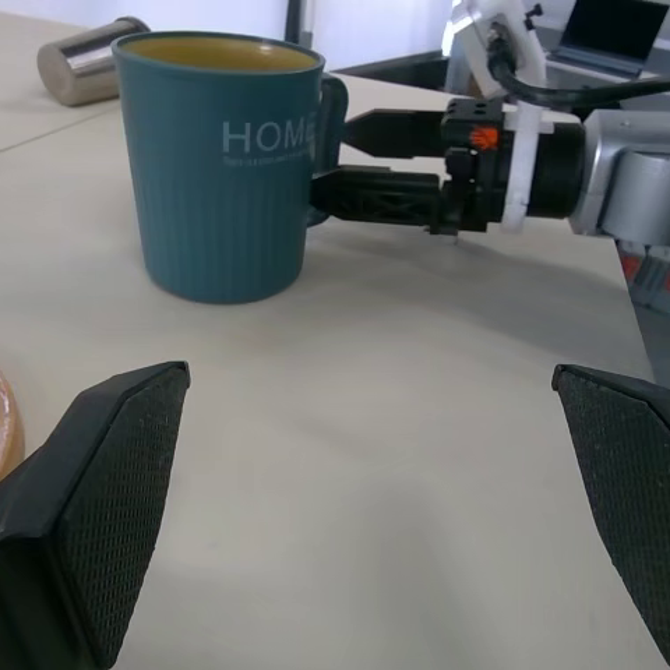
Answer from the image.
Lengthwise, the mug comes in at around 116 millimeters.
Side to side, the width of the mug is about 72 millimeters.
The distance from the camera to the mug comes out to 199 millimeters.
